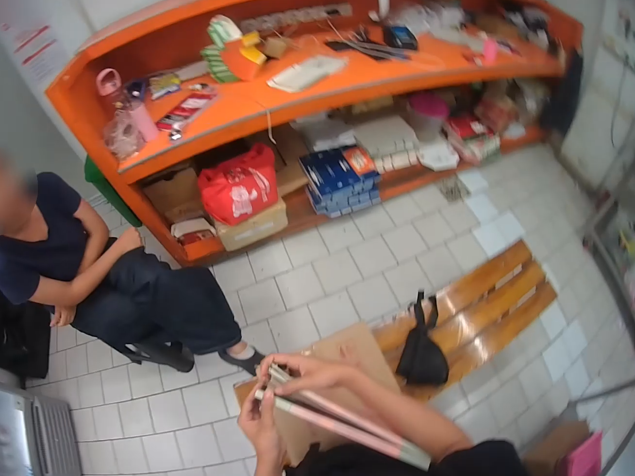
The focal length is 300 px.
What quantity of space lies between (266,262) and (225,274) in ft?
0.69

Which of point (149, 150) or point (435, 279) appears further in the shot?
point (435, 279)

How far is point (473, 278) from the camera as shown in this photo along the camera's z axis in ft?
2.96

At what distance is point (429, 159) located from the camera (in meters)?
1.51

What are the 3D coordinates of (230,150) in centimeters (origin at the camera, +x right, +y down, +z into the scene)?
(-37.5, -39.1, 125.1)

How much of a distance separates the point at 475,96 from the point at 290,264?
4.724 ft

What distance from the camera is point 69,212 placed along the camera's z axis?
2.064ft

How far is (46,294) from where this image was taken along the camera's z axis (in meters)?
0.54

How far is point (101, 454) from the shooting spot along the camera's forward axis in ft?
2.74

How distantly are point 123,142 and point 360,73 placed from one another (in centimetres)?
84.8

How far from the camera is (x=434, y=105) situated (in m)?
1.47

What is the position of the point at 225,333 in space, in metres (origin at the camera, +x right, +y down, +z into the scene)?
(-0.283, 0.300, 0.875)

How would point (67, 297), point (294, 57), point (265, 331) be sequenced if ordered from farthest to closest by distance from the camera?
point (265, 331), point (294, 57), point (67, 297)

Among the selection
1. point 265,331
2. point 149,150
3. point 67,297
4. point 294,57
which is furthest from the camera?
point 265,331

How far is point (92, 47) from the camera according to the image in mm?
685

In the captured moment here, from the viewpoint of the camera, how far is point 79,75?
0.66m

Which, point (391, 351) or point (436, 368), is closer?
point (436, 368)

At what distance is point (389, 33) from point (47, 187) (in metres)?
1.43

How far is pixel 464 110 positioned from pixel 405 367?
4.720 feet

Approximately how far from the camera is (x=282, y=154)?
142.6 cm

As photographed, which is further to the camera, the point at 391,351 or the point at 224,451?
the point at 224,451

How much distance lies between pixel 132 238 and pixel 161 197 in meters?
0.40

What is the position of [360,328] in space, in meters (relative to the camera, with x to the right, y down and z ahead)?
(0.117, 0.232, 0.752)
